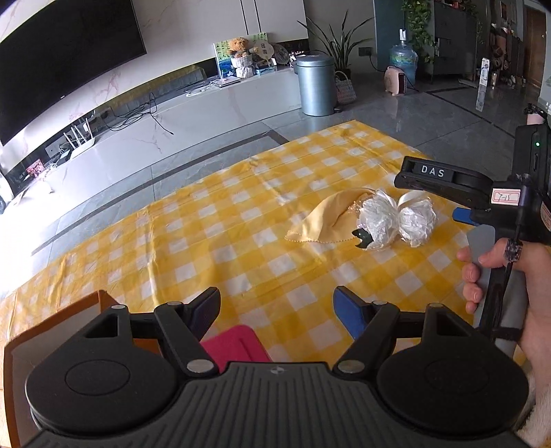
Let me know the depth of the point at (228, 152). [meters]
Answer: 1.394
Let me know the depth of the point at (341, 134). [meters]
Answer: 0.543
Let me know the depth of the point at (300, 86). [meters]
Answer: 1.499
Let me know the depth of the point at (378, 199). [meters]
Answer: 0.312
Let me know the depth of the point at (236, 198). [meters]
Answer: 0.438
